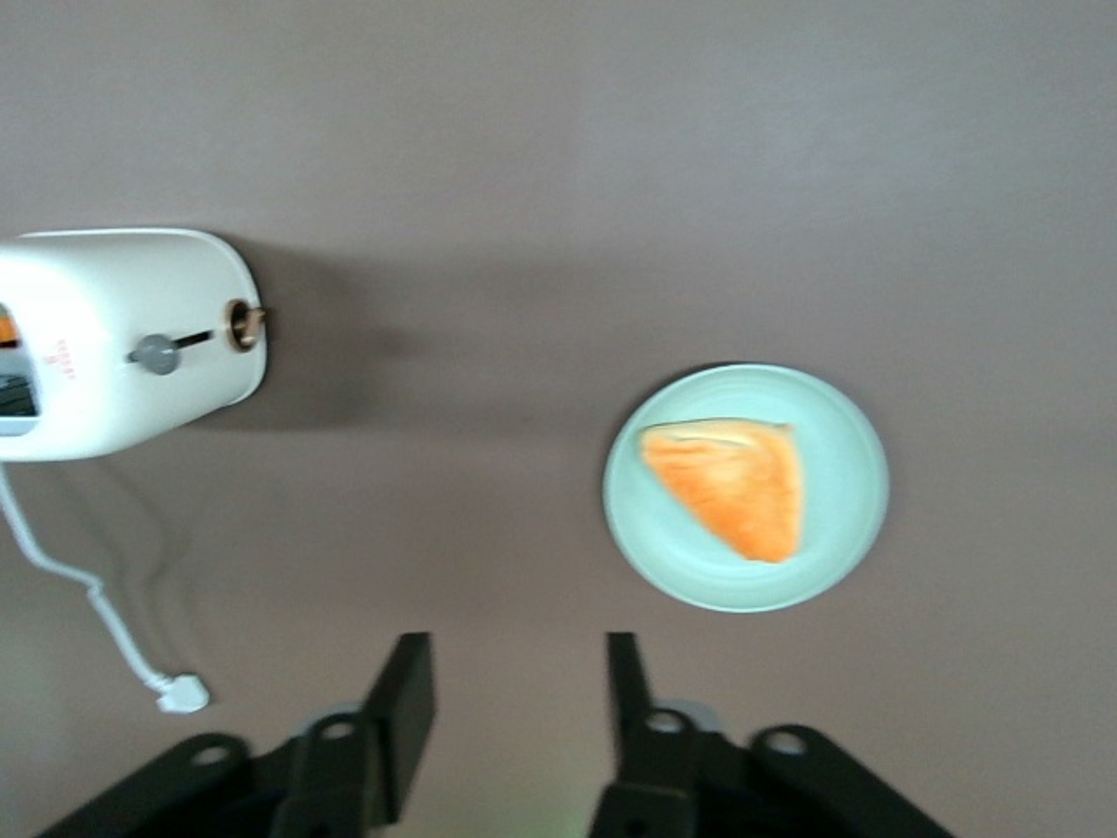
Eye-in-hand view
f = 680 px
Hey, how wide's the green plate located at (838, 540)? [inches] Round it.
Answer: 8in
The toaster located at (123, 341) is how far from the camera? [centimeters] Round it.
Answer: 38cm
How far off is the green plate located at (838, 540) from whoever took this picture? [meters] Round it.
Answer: 0.51m
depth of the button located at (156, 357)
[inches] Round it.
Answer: 15in
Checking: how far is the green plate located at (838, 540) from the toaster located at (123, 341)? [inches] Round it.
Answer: 20in
